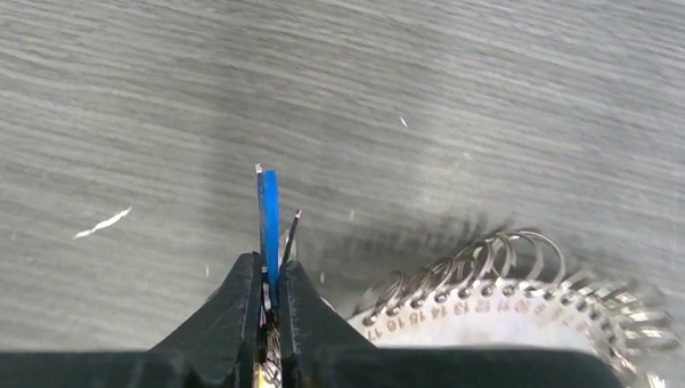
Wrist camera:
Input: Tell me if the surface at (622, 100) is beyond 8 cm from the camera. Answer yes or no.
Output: Yes.
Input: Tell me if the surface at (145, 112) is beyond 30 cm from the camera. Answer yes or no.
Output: No.
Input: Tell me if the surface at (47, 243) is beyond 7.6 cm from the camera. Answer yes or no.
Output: Yes.
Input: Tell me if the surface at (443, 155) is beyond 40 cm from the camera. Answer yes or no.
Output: No.
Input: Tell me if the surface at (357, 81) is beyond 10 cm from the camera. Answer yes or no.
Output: Yes.
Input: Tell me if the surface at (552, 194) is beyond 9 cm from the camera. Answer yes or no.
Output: Yes.
